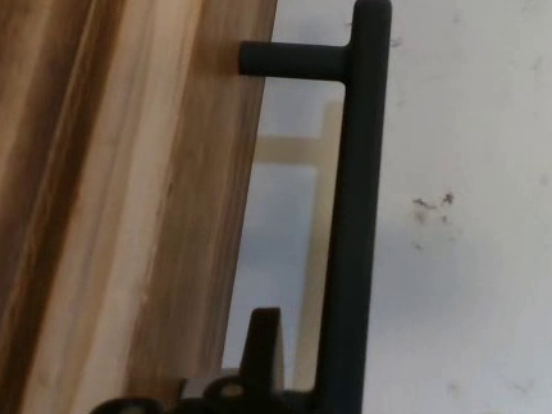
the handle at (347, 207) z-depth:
256 mm
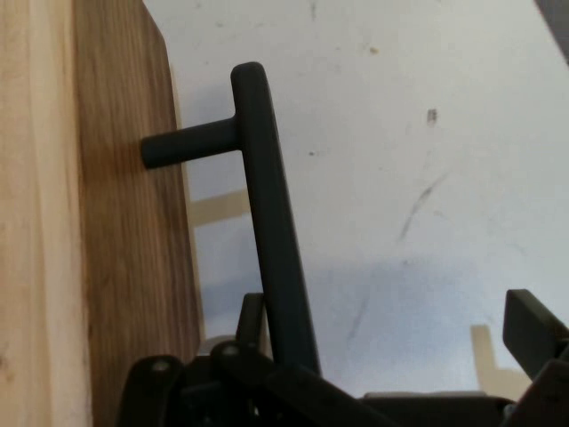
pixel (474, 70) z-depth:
278 mm
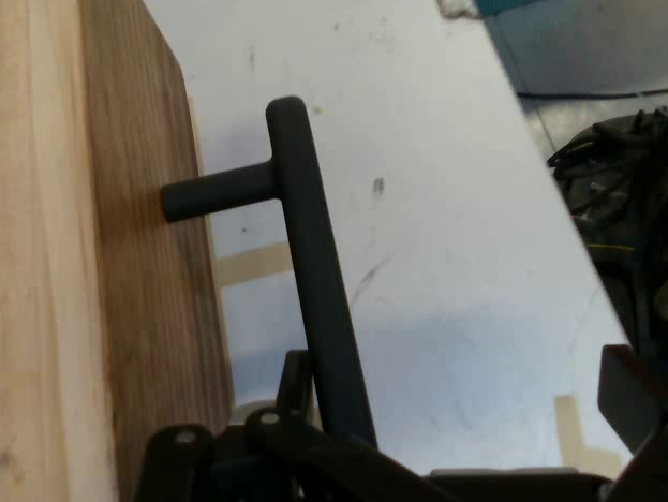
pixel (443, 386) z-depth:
251 mm
